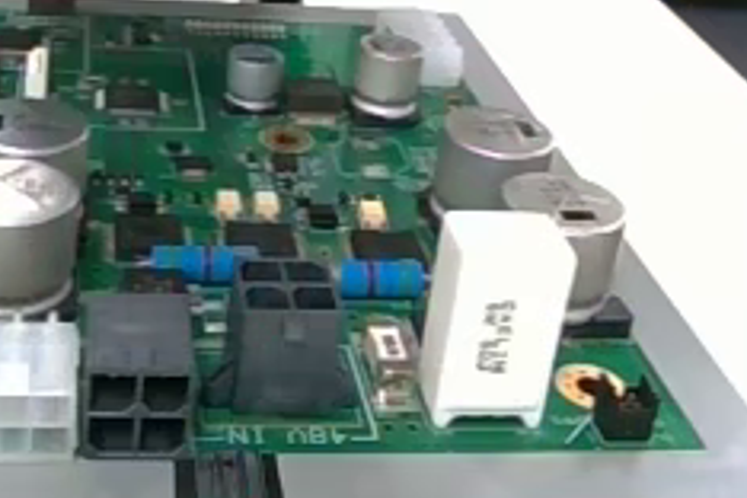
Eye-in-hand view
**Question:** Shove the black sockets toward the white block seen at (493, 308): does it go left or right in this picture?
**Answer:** right

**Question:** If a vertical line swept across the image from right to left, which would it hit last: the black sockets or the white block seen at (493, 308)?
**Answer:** the black sockets

